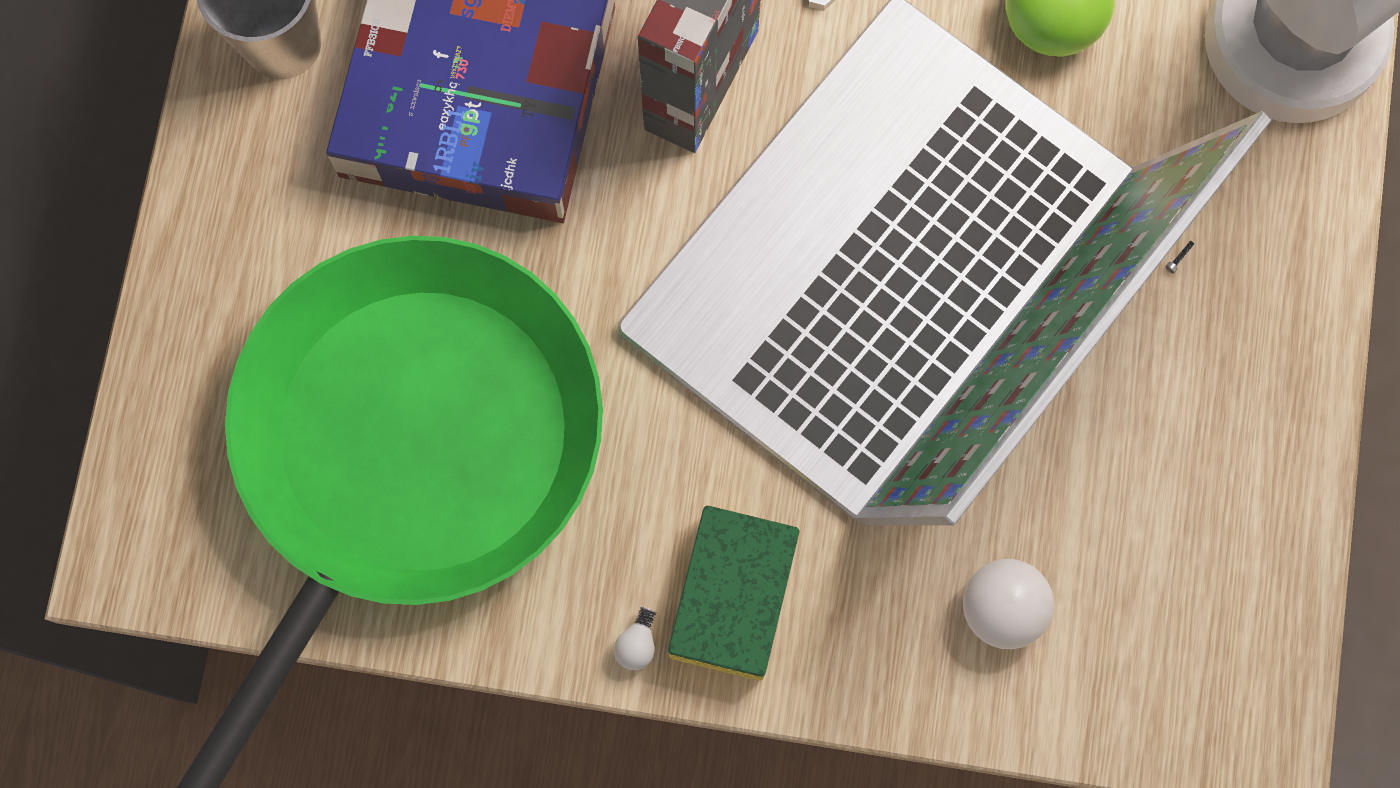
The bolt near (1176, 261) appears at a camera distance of 4.4 ft.
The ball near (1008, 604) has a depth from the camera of 4.1 ft.
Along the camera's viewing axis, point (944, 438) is 4.1 ft out.
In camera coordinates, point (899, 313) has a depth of 4.4 ft.
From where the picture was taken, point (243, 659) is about 7.3 ft away.
